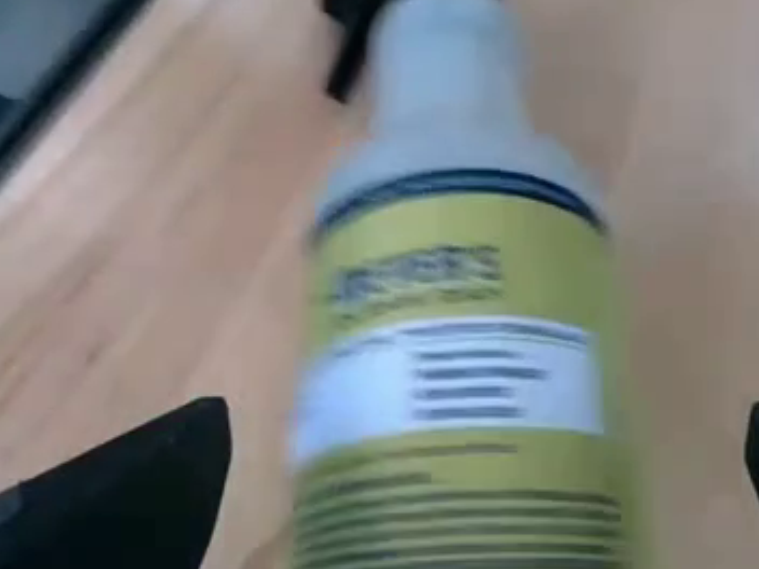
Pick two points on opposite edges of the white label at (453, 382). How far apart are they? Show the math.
Real size ~ 5.0 cm
Edges: (303, 398), (595, 368)
Size in pixels = sqrt((595 - 303)**2 + (398 - 368)**2) = 294 px
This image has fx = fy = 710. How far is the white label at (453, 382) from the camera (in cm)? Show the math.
Depth = focal length * real size / size in pixels = 710 * 5.0 / 294 = 12.1 cm
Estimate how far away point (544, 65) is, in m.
0.234
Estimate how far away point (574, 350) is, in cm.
11.7
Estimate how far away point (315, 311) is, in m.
0.134
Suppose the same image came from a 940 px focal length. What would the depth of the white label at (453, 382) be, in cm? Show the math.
Depth = focal length * real size / size in pixels = 940 * 5.0 / 294 = 16.0 cm
